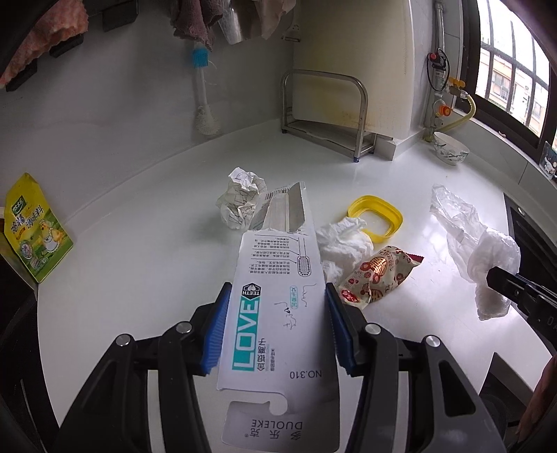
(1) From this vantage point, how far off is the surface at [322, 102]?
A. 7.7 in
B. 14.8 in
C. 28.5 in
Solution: B
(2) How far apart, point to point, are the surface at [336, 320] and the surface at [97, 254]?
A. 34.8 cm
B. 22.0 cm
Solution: A
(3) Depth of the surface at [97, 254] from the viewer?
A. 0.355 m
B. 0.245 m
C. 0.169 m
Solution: B
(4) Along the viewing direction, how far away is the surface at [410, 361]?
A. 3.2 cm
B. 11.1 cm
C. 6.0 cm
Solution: C
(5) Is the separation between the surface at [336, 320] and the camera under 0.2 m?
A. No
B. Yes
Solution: B
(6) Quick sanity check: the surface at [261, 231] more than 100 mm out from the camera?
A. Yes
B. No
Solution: A
